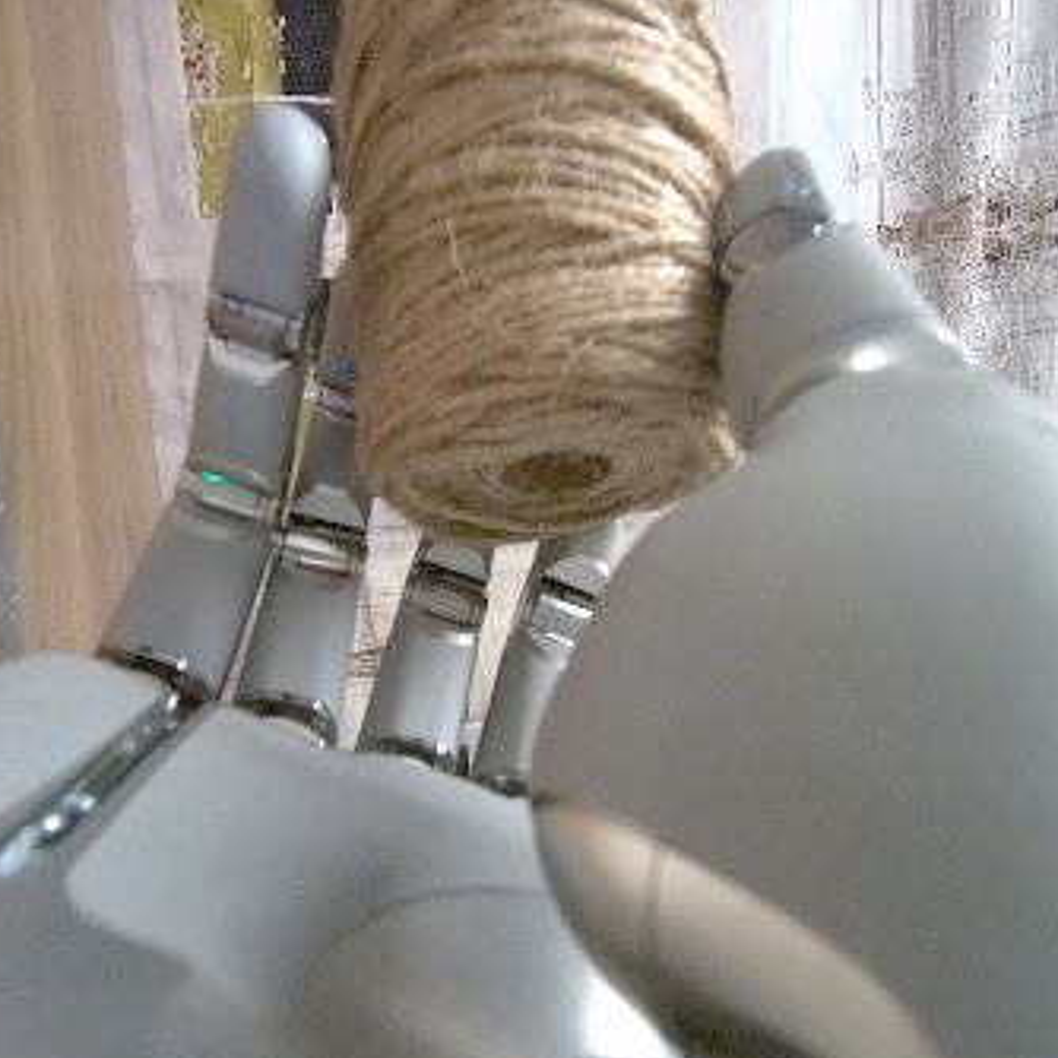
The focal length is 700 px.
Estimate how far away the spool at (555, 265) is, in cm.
9.7
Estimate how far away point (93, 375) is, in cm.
38.7
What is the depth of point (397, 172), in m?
0.097
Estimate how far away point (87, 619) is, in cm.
34.9
